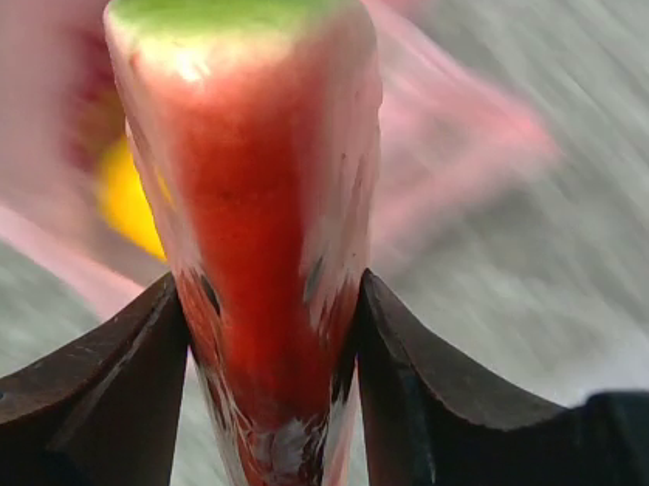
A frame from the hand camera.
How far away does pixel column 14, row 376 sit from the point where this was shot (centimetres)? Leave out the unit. 8.4
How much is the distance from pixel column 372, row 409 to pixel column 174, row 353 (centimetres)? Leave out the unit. 4.2
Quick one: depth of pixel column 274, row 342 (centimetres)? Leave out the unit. 10.5
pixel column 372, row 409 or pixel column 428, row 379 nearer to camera pixel column 428, row 379
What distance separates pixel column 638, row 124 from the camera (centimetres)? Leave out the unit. 38.7
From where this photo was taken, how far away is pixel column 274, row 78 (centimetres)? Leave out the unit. 7.8
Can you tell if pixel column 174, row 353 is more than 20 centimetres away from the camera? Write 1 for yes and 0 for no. 0
